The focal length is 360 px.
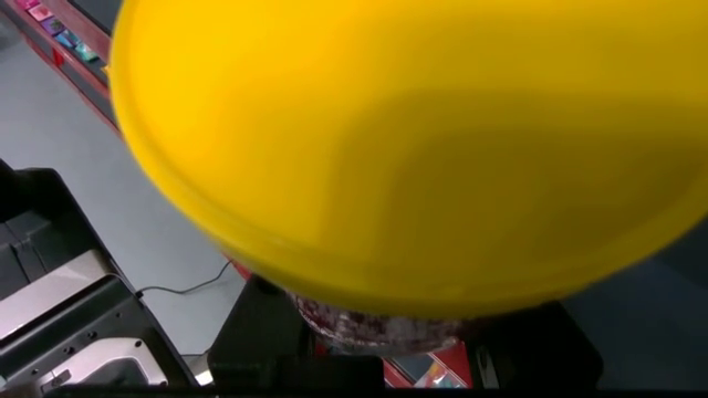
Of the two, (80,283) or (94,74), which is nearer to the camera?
(80,283)

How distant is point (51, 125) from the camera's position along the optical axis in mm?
1689

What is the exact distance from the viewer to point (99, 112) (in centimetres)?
162.1

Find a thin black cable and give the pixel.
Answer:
(189, 290)

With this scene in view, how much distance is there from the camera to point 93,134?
1.641 metres

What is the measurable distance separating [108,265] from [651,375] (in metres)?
0.561

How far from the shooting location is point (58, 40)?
3.971 ft

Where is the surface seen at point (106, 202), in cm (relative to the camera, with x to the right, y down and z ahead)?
(-99.7, 0.1, 146.8)

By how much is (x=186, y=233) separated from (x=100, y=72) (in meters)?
0.598

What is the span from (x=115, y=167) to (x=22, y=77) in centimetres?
89.6

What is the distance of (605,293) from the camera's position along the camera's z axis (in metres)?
0.265

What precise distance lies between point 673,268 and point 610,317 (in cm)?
6.5

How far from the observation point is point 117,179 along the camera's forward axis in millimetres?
1514

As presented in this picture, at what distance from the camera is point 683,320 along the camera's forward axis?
25.3 centimetres

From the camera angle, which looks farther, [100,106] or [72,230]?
[100,106]

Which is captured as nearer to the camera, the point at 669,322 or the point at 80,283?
the point at 669,322

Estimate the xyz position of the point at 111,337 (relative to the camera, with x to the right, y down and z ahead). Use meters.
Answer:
(-0.287, 0.160, 0.431)

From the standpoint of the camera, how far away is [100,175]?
1.535 m
